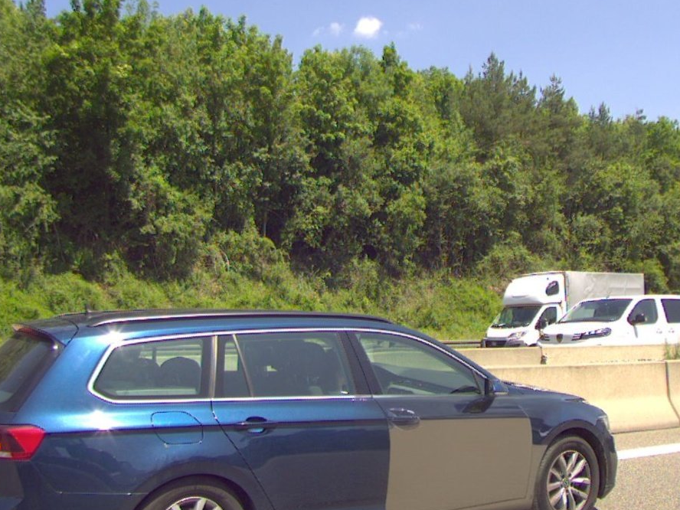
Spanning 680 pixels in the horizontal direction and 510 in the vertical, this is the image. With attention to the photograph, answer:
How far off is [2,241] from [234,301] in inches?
440

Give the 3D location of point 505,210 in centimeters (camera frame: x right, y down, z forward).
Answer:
(1146, -289, 5343)

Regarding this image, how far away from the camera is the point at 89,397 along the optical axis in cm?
352

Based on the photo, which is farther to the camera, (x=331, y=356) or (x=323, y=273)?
(x=323, y=273)

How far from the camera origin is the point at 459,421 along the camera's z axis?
15.2 ft

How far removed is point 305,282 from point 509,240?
17.0 meters

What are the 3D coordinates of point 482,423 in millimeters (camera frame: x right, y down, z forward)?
(888, 1013, 4698)

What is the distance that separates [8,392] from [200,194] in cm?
3962

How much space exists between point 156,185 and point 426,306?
15.9m

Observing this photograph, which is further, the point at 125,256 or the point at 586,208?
the point at 586,208

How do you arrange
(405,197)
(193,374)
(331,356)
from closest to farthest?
(193,374) → (331,356) → (405,197)

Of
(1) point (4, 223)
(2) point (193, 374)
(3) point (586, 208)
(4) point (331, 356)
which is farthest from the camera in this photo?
(3) point (586, 208)

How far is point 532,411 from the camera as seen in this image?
494 cm

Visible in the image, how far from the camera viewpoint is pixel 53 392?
3.43 meters

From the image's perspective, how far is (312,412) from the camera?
4130mm

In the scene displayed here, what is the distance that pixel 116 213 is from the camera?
119 feet

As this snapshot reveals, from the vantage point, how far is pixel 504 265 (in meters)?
52.6

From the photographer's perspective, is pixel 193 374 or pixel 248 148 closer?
pixel 193 374

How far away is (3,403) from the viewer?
10.8ft

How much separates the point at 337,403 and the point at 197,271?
33118 mm

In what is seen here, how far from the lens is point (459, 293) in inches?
1776

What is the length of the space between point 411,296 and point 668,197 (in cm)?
2473

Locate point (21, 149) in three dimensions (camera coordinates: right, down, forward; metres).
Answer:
(-13.74, -4.36, 32.26)
